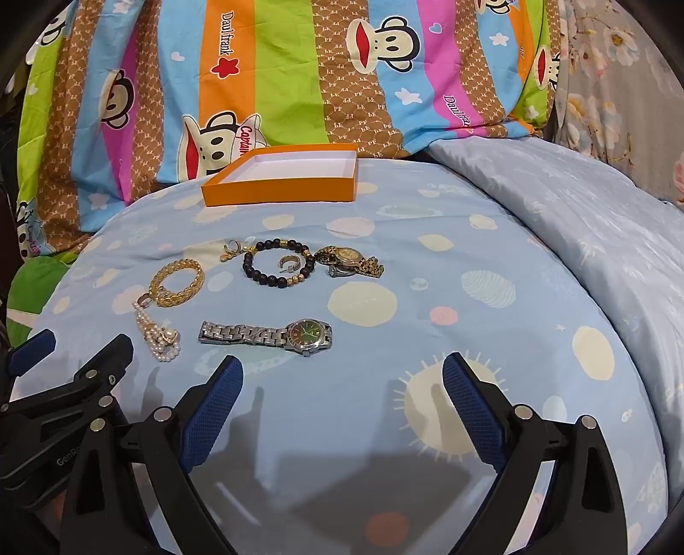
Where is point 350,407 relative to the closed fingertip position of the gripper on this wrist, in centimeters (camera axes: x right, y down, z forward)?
(0.3, 2.7, 0.1)

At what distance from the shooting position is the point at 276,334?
0.535ft

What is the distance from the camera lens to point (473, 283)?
0.195 meters

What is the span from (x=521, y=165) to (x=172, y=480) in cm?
55.6

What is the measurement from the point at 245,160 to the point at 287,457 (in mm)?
468

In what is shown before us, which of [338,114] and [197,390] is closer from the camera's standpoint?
[197,390]

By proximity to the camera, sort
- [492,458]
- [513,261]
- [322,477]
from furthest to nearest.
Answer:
[513,261]
[322,477]
[492,458]

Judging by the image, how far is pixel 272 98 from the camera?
0.452 m

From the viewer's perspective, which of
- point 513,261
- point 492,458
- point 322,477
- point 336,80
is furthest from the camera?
point 336,80

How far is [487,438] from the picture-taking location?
0.224 ft

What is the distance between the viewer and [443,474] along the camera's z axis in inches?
3.87

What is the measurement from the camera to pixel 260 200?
0.313 m

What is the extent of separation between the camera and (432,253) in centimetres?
22.6

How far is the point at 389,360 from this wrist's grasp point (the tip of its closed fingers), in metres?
0.034

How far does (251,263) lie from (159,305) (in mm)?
93

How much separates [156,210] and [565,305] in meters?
0.539

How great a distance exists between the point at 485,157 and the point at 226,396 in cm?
49.2

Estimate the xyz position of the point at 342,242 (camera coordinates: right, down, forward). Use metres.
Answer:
(-0.001, -0.041, 0.241)

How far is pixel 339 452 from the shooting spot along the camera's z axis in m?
0.112

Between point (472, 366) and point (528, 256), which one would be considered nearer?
point (472, 366)

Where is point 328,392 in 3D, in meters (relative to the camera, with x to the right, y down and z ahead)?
(-0.008, 0.058, 0.137)

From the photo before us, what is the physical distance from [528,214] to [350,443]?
0.309 metres

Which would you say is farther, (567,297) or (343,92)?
(343,92)

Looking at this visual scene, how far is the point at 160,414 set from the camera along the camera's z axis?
0.208 ft

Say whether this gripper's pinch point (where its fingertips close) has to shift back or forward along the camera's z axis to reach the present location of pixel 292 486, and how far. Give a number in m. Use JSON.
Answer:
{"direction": "back", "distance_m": 0.030}

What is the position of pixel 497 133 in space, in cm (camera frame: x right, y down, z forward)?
(40.8, -40.7, 52.5)

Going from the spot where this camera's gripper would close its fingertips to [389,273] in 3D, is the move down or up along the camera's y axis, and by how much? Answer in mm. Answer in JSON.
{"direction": "up", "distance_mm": 47}
